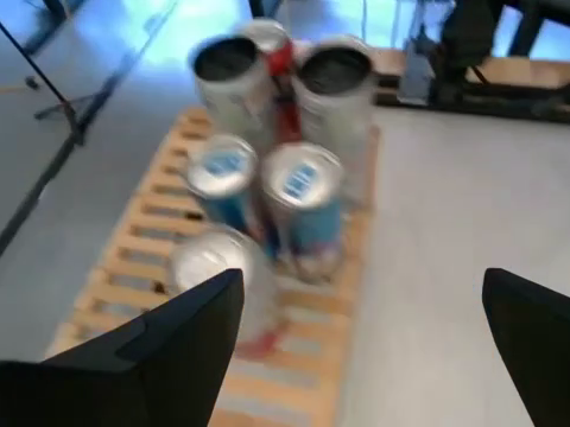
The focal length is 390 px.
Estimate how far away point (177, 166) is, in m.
0.435
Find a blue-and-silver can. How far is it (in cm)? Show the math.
Pixel: (303, 172)
Opposite edges: (270, 211), (340, 212)
Size in the image = √((340 - 270)² + (212 - 211)²) = 70 px
Real size ≈ 4.7 cm
Distance from the camera = focal length × real size / size in the image = 390 × 4.7 / 70 = 26.2 cm
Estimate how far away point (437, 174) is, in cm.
62.0
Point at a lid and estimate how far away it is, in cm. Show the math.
Pixel: (221, 166)
Opposite edges: (188, 166), (255, 166)
Size in the image = 255 - 188 = 67 px
Real size ≈ 4.6 cm
Distance from the camera = focal length × real size / size in the image = 390 × 4.6 / 67 = 26.8 cm
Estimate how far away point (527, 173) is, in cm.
61.2
